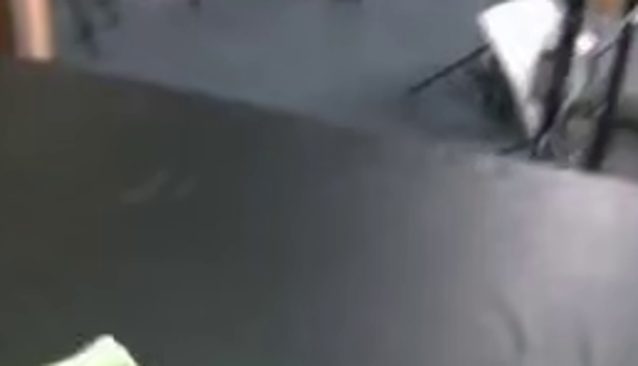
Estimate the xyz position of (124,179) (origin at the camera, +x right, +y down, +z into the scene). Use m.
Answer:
(-0.094, -0.001, 0.416)

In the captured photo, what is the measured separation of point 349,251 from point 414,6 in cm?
487.6

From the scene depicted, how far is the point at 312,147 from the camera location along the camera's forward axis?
1.577 ft

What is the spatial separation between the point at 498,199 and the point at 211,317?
194 mm

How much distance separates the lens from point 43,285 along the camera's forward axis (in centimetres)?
32.3

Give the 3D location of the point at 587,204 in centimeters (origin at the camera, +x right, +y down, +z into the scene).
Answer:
(15.2, 1.2, 44.7)

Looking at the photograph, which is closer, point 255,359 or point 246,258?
point 255,359

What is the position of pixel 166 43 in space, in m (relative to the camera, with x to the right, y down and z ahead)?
(-0.636, -0.586, 3.666)

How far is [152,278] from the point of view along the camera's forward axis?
334 mm

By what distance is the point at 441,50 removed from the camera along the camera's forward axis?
4.152 meters

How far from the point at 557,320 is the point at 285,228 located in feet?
0.430

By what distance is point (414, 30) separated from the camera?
4.473 meters

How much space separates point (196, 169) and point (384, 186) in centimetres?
9.8

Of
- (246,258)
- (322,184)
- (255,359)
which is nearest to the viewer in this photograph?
(255,359)

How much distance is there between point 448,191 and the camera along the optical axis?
44.1 centimetres

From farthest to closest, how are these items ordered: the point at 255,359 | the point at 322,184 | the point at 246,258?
1. the point at 322,184
2. the point at 246,258
3. the point at 255,359

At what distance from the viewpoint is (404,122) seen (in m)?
3.081

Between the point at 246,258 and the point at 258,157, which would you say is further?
the point at 258,157

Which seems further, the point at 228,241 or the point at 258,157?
the point at 258,157

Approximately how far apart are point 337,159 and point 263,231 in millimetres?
97

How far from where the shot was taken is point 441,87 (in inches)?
139.87

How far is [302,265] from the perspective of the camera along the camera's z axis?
13.99 inches

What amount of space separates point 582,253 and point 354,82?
312.4 centimetres
